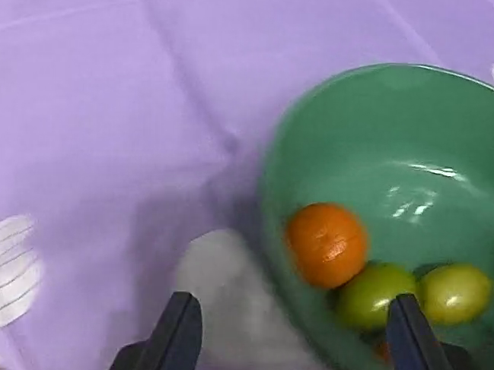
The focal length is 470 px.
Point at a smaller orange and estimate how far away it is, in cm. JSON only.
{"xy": [326, 237], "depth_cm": 23.1}
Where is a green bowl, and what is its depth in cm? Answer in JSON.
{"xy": [448, 169], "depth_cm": 30.9}
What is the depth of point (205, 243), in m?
0.22
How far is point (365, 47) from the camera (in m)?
0.40
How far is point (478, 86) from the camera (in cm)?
27.5
